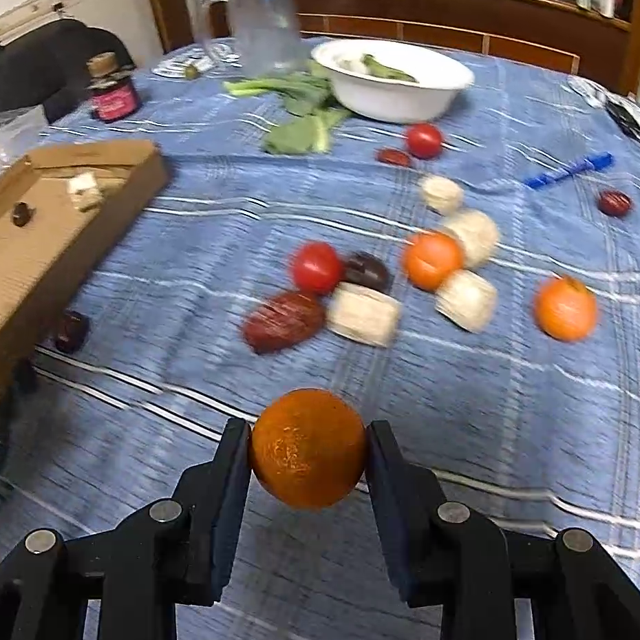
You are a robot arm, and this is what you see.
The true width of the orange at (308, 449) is 0.029 meters.
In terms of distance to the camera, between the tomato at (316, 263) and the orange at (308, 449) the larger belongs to the tomato.
